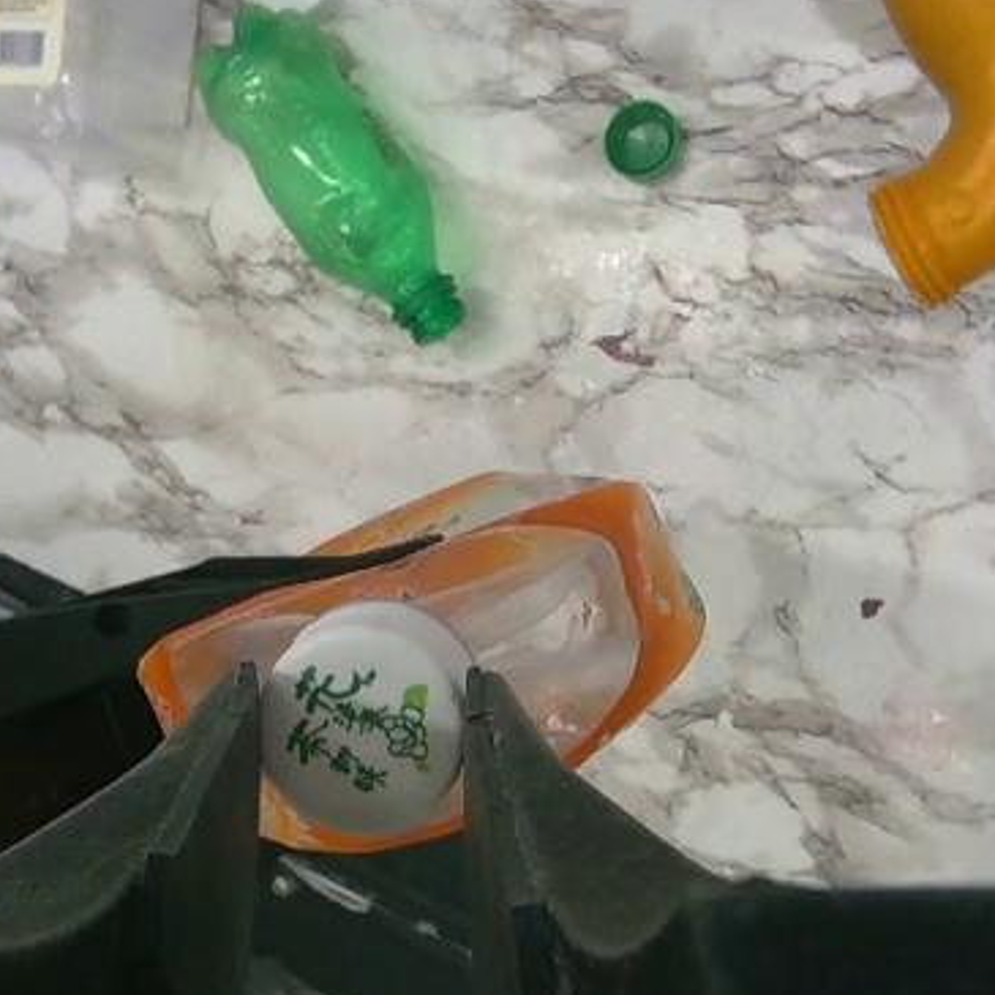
If a level laser beam moves upward across the image from its bottom, which of the slim green bottle near 347,192 or the white cap near 361,701 does it cross first?
the white cap
If a torch held at the camera lights two identical objects, which ends up lit more weakly, the white cap near 361,701 or the slim green bottle near 347,192?
the slim green bottle
If you faced the camera, which of your ears, left or right, would be farther from the slim green bottle near 347,192?
left
Is the slim green bottle near 347,192 farther from the right or left edge of the photo?
right
A laser rangefinder at the camera fires one pulse that strikes both the white cap near 361,701 and the slim green bottle near 347,192. Does the reflection off the white cap near 361,701 come back earlier?
yes
Trimming the image from the bottom edge upward, which of the white cap near 361,701 or the slim green bottle near 347,192 stays visible longer?
the slim green bottle
